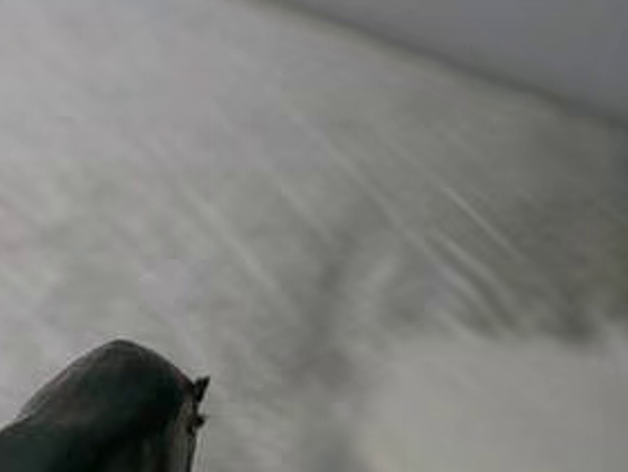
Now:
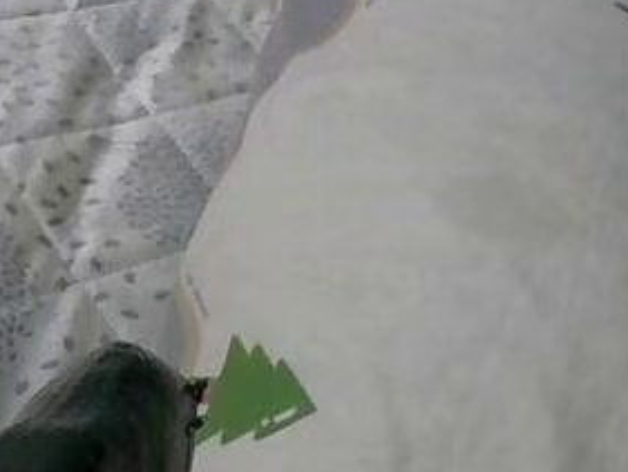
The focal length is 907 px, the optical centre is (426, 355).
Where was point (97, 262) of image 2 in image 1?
out of view
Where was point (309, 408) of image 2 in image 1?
out of view
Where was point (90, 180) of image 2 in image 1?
out of view
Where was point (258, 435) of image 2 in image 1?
out of view
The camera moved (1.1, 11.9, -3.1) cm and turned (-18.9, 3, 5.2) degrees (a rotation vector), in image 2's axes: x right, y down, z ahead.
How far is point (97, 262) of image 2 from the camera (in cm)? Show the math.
Match in image 1: out of view, so can't triangulate
Depth ≈ 47.9 cm
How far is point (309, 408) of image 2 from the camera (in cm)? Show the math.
Match in image 1: out of view, so can't triangulate
Depth ≈ 30.2 cm
